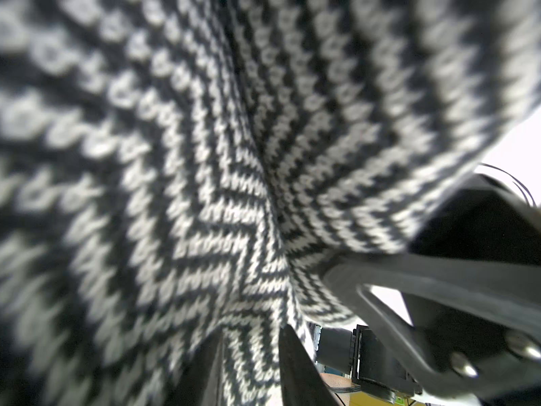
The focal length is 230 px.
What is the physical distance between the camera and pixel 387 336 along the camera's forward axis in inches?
4.18

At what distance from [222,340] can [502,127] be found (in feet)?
0.33

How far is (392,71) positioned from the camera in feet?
0.17

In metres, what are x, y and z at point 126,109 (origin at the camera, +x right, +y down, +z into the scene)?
(-0.031, -0.019, 0.046)

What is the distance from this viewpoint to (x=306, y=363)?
0.07 m

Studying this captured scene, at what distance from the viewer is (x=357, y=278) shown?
0.331 feet

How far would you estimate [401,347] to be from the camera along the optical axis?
106mm

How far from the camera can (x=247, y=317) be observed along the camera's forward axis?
105 mm

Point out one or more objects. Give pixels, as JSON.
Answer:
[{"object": "scarf", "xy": [208, 176]}]

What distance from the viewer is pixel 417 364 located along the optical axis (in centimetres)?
10.6

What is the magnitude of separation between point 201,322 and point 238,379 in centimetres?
4.5

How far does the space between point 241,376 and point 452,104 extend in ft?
0.40

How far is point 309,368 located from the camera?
0.222 feet

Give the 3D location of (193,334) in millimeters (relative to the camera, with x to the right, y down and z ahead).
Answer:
(-27, 43, 78)
